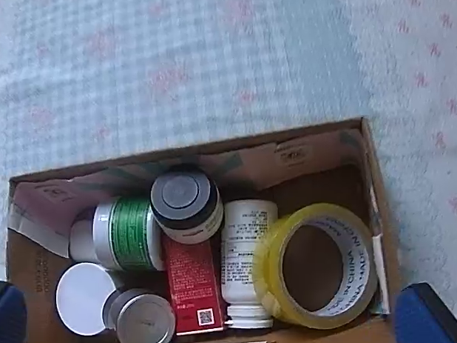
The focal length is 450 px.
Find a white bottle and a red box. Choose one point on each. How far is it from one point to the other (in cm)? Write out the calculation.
White bottle: pixel (243, 255), depth: about 36.3 cm
Red box: pixel (195, 285), depth: about 37.6 cm
Gap across the image: about 4.9 cm
Depth gap = 37.6 - 36.3 = 1.3 cm
Distance = sqrt(gap across the image^2 + depth gap^2) = sqrt(4.9^2 + 1.3^2) = 5.1 cm
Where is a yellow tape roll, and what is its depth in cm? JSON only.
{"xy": [317, 267], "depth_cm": 38.1}
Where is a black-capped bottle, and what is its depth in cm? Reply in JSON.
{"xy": [185, 207], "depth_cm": 34.9}
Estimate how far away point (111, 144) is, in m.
0.484
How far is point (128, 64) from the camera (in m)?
0.506
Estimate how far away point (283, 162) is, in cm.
36.8
